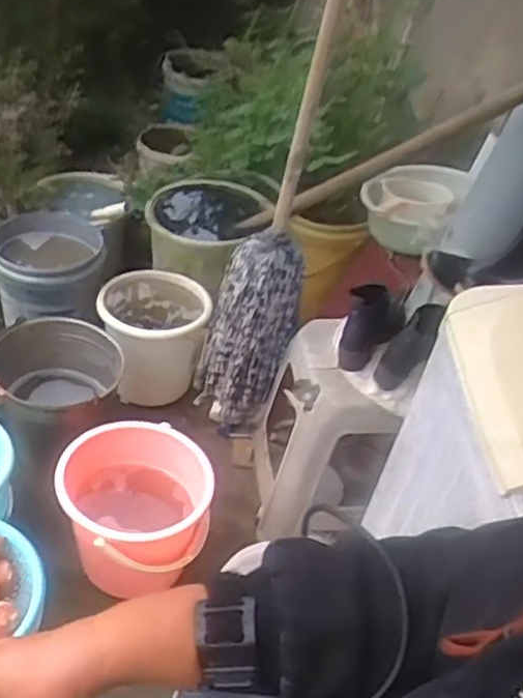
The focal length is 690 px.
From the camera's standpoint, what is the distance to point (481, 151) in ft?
8.11

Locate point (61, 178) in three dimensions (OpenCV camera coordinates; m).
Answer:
(-0.718, -0.585, 2.555)

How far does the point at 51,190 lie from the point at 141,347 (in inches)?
36.97

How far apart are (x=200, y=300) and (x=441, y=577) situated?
1901 mm

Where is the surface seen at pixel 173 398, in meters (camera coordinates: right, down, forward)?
(-0.265, 0.151, 2.070)

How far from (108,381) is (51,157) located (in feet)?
3.94

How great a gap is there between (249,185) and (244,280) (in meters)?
1.02

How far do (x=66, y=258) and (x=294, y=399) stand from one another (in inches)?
41.32

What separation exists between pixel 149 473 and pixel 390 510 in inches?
22.08

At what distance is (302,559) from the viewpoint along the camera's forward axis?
1.310 ft

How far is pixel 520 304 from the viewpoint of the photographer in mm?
1172

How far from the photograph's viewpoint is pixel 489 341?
3.611ft

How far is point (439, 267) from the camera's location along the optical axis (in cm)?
157.8

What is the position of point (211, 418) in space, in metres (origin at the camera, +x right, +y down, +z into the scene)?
(-0.151, 0.212, 2.060)

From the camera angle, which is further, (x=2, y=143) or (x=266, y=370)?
(x=2, y=143)

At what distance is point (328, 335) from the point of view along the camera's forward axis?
1639mm

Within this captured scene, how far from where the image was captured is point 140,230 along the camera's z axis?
7.459ft

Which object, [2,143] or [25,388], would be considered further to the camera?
[2,143]

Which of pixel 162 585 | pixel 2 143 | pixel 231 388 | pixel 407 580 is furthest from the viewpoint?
pixel 2 143

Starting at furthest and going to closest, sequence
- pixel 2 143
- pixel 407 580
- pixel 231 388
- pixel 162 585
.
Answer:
pixel 2 143 > pixel 231 388 > pixel 162 585 > pixel 407 580

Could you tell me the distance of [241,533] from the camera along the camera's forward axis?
178.7cm

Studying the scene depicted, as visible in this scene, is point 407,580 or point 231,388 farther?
point 231,388

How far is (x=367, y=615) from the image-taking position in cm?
37.5
